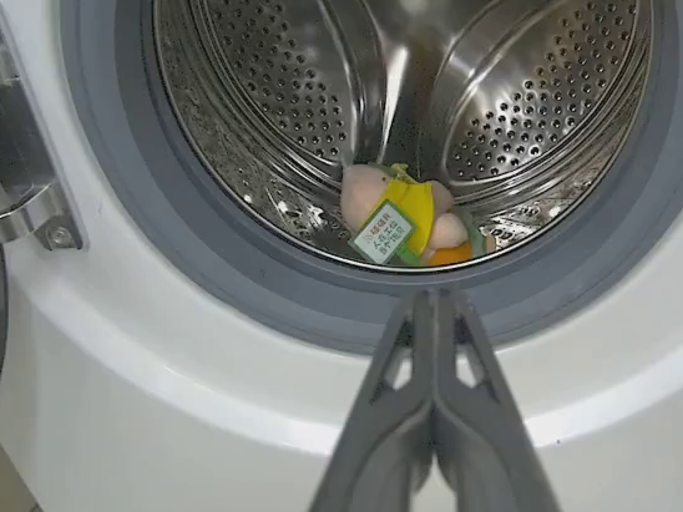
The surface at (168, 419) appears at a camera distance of 437 mm.
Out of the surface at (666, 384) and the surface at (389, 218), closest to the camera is the surface at (666, 384).
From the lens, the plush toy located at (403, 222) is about 512 mm away.
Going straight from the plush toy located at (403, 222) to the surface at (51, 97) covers 265 mm.
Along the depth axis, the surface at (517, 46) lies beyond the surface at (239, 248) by 93 mm.
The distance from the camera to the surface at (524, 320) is 370 mm.
